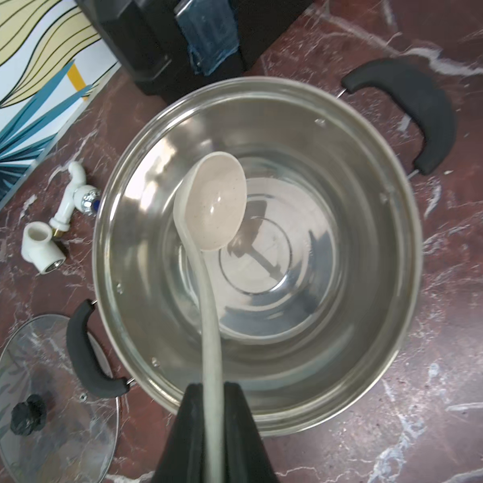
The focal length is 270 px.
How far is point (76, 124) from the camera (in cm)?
43.6
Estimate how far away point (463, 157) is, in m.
0.266
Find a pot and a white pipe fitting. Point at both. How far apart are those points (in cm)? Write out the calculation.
Pot: pixel (315, 274), depth ≈ 29.8 cm
White pipe fitting: pixel (42, 252), depth ≈ 38.4 cm
Gap in the image plane ≈ 35.6 cm
Depth gap = 38.4 - 29.8 = 8.6 cm
Total distance = √(gap in the image plane² + depth gap²) = √(35.6² + 8.6²) = 36.6 cm
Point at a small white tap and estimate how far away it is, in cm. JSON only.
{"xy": [82, 195], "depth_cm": 37.6}
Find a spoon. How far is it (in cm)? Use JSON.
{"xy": [211, 197], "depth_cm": 25.8}
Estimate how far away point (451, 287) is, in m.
0.259
